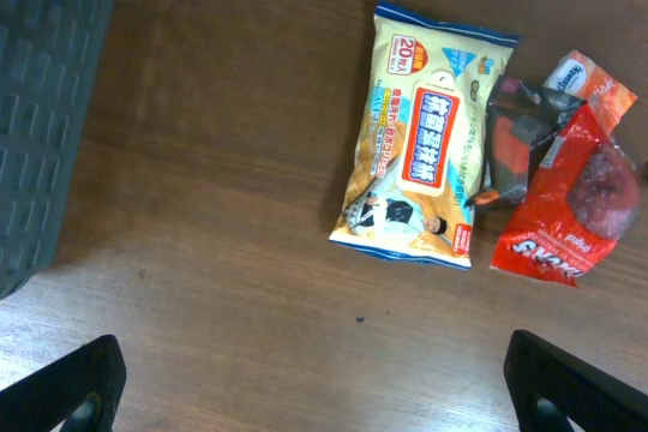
Suppose the camera sits at the origin with axes x right, y forward, z up. Where, in centimeters, is the yellow pack?
[7.9, 34.9, -0.4]
